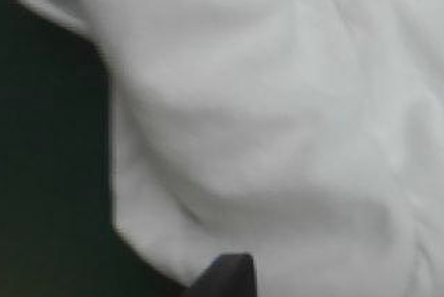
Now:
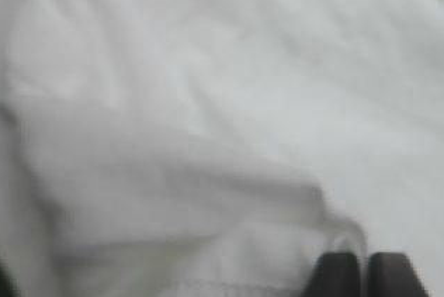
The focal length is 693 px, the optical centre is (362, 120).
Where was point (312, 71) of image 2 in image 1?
out of view
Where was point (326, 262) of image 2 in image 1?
on the gripper
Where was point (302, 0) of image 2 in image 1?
out of view
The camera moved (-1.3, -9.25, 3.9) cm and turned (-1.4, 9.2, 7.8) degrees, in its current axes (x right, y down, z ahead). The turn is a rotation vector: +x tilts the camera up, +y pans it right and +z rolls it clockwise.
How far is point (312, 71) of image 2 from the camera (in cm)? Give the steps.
Match in image 1: out of view, so can't triangulate
Depth by eye ≈ 18.6 cm
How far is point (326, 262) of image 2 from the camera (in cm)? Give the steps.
Match in image 1: it moves with the camera, so can't triangulate
Depth by eye ≈ 11.1 cm
